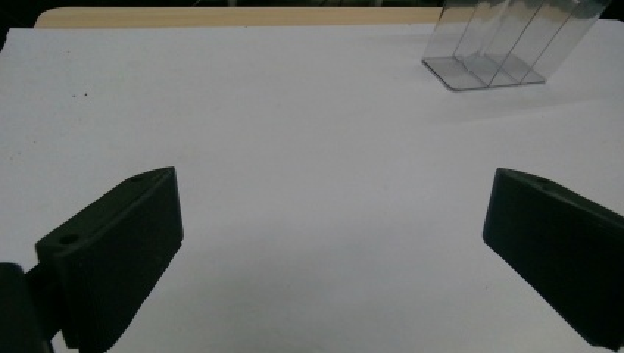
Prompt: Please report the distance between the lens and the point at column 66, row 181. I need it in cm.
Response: 18.6

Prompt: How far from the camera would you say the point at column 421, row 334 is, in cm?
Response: 15.7

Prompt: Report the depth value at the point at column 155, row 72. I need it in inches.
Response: 10.4

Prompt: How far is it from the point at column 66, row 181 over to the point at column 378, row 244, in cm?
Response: 18.7

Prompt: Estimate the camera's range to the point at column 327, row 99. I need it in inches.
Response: 10.7

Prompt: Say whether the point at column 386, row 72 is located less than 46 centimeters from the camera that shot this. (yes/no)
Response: Yes

